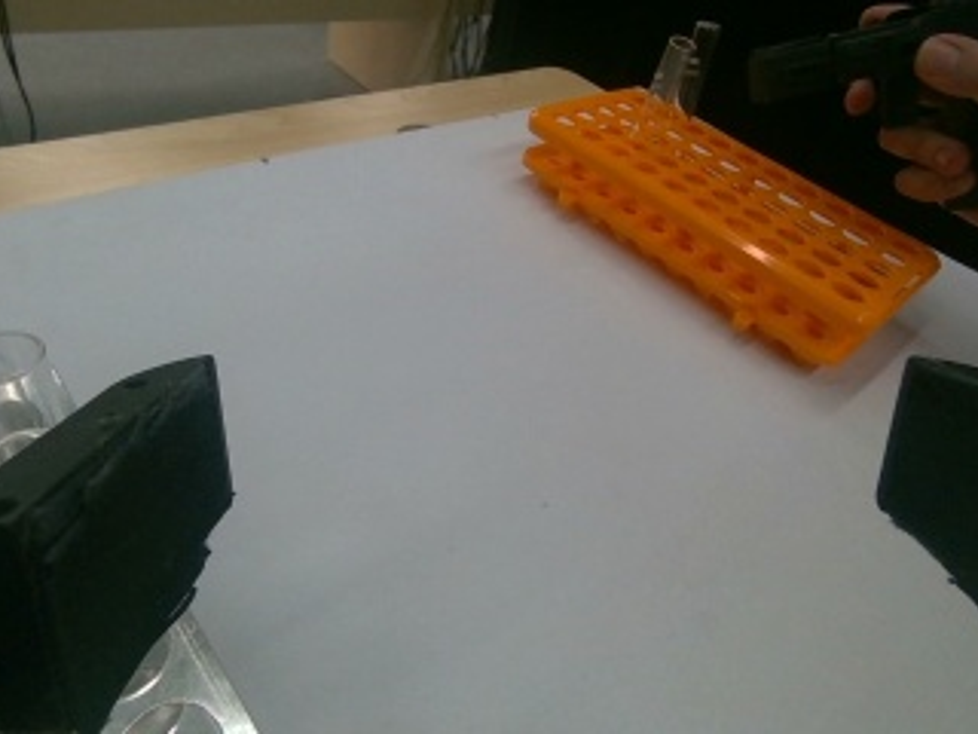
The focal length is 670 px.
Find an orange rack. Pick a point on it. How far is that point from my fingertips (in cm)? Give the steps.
Where the fingertips would meet: pixel (541, 379), depth ≈ 11.2 cm
Orange rack: pixel (738, 215), depth ≈ 37.8 cm
Forward = object depth - fingertip depth = 37.8 - 11.2 = 26.6 cm
Right of the fingertips ≈ 13.6 cm
Down from the fingertips ≈ -8.9 cm
Distance = sqrt(forward^2 + right^2 + down^2) = sqrt(26.6^2 + 13.6^2 + (-8.9)^2) = 31.2 cm
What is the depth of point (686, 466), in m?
0.297
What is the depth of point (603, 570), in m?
0.251
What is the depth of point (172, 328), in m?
0.296
